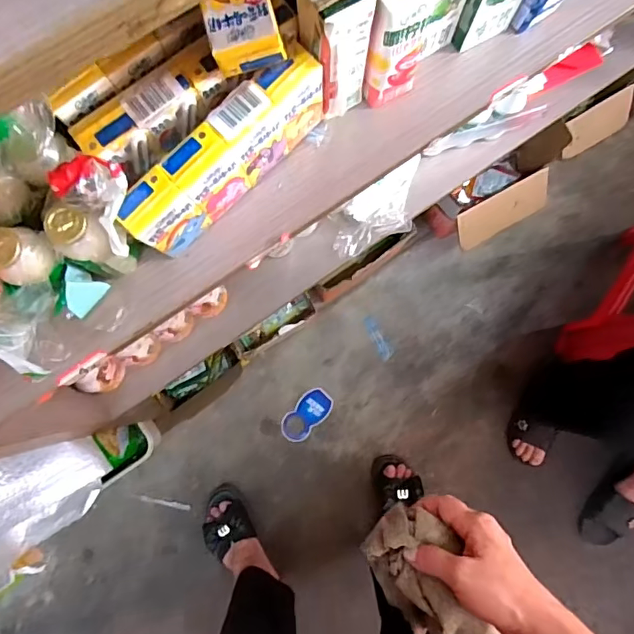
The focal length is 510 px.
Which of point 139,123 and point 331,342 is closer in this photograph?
point 139,123

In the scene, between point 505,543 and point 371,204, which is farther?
point 371,204

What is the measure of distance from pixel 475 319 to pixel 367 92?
0.802 metres

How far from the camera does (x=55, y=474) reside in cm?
66.3

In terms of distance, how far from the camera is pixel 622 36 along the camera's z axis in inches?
31.54

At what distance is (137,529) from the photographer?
113.4cm

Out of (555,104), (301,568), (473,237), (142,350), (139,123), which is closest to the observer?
(139,123)

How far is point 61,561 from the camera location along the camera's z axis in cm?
112.5

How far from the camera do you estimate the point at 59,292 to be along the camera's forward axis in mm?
400

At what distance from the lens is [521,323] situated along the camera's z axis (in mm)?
1195

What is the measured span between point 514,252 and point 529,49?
734 mm

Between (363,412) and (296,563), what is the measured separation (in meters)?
0.358

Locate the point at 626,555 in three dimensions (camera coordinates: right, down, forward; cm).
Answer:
(73.2, 56.4, 116.9)

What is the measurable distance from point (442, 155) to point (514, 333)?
0.560 meters

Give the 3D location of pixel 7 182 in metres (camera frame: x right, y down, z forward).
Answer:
(-0.227, -0.099, 0.386)

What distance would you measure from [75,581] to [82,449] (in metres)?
0.625

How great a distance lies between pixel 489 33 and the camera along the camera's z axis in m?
0.468

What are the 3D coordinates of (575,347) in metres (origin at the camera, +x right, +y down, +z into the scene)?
(0.558, 0.067, 1.068)

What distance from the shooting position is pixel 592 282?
4.098ft

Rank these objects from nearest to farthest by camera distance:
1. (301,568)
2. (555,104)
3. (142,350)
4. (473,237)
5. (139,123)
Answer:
(139,123) < (142,350) < (555,104) < (473,237) < (301,568)

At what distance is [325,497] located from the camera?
1.120 m

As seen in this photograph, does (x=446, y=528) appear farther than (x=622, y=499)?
No

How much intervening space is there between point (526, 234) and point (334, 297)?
479 millimetres
